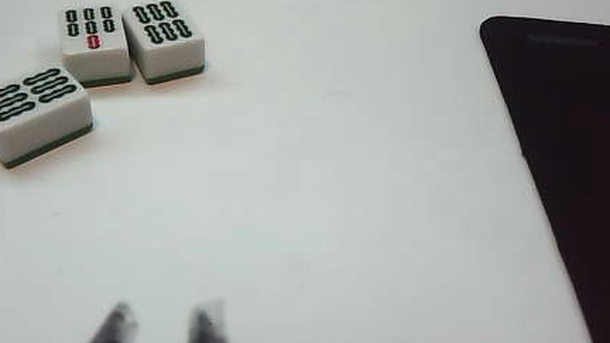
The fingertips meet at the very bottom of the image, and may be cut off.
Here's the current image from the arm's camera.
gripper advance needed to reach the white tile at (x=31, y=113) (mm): 173
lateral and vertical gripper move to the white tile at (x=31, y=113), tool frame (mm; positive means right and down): (-75, 68)
